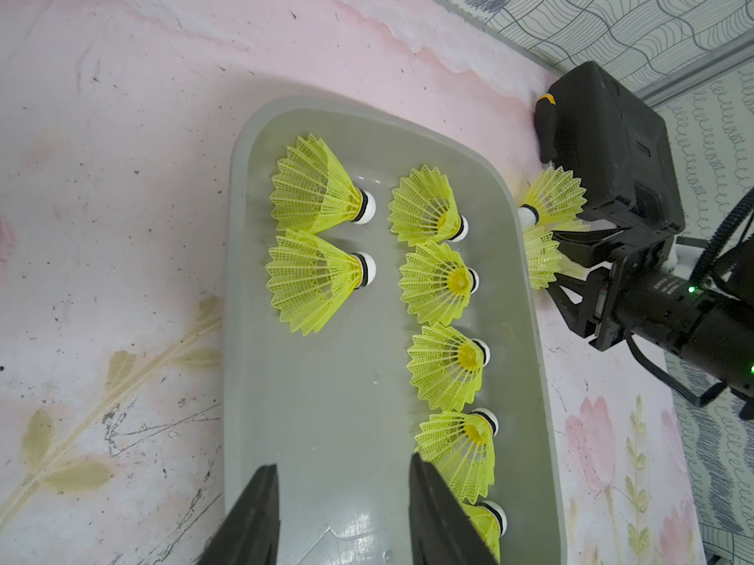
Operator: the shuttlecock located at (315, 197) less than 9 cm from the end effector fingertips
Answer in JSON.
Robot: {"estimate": false}
